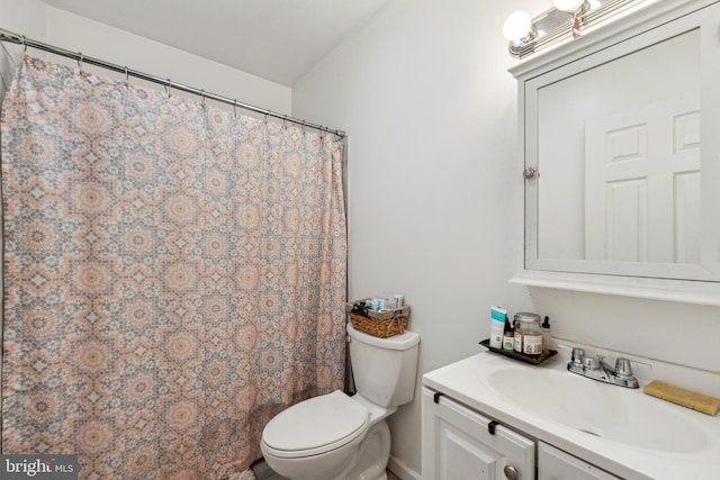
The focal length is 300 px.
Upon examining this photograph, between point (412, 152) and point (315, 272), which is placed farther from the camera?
point (315, 272)

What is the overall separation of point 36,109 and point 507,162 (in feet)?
5.74

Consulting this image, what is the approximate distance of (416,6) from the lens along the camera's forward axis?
1.46 meters

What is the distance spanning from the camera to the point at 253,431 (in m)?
1.66

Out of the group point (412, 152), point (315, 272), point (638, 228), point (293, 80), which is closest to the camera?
point (638, 228)

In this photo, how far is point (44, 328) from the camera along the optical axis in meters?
1.12

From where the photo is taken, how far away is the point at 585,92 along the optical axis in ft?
3.00

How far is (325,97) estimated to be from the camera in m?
2.12

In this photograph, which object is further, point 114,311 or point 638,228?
point 114,311

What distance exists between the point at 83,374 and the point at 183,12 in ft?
6.21

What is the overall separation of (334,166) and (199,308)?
3.58 ft

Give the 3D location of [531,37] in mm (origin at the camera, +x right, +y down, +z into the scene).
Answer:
(572, -676, 1003)

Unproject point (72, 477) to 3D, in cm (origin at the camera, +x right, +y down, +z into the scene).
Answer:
(-112, 93, 117)

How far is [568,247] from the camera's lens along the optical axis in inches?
36.9

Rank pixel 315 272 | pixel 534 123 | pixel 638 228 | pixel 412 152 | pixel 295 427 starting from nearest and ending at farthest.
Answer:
pixel 638 228 < pixel 534 123 < pixel 295 427 < pixel 412 152 < pixel 315 272

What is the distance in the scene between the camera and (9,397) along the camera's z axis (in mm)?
1062

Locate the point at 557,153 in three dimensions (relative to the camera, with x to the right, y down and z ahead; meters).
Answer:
(0.64, -0.28, 0.97)

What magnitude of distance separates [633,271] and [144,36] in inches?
108

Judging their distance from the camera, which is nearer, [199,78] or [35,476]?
[35,476]

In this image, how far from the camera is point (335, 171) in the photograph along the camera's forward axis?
6.20 ft

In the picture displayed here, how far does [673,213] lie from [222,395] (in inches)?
73.8

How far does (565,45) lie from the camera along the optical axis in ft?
2.97

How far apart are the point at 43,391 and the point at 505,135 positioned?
1.98m
